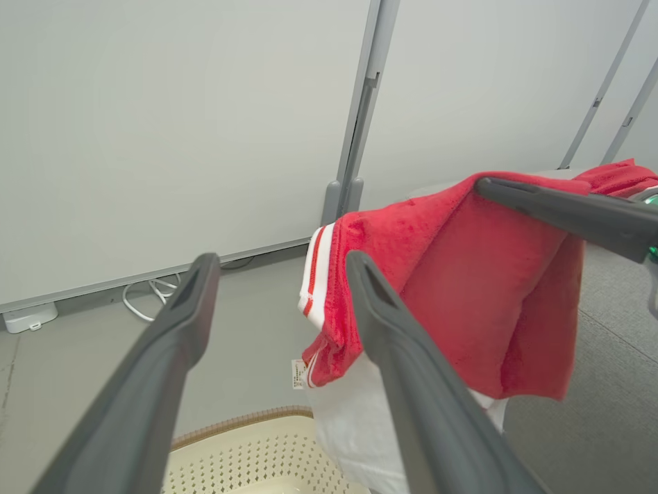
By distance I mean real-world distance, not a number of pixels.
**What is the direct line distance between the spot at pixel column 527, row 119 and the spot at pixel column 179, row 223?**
I'd say 114.2 cm.

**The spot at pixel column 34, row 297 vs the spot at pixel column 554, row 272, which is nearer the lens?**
The spot at pixel column 554, row 272.

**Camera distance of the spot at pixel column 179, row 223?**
I'd estimate 69.3 cm.

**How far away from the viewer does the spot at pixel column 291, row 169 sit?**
Around 78.4 cm.

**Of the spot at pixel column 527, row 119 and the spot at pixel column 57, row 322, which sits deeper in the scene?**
the spot at pixel column 527, row 119

